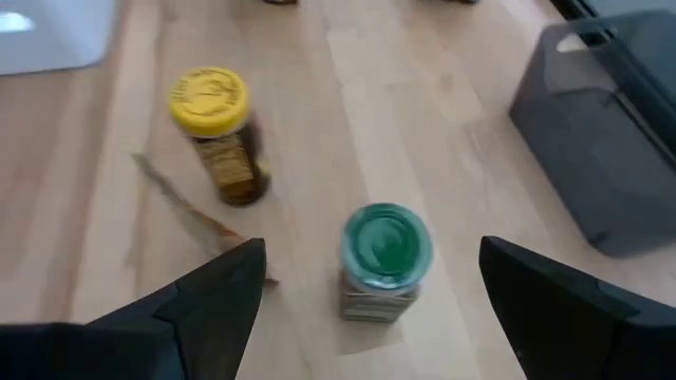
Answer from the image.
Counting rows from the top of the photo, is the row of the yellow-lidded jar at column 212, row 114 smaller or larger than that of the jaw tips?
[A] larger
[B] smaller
B
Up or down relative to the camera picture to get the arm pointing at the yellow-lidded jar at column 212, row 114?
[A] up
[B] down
A
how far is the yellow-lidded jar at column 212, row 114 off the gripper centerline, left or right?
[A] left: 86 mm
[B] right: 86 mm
A
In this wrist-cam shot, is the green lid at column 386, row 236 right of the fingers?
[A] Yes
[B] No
A
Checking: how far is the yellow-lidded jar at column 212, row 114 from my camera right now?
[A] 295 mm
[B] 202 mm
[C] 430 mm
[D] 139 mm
B
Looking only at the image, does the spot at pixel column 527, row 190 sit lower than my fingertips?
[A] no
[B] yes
A
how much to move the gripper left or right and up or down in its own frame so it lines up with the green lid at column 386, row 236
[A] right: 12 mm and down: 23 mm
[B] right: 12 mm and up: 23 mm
A
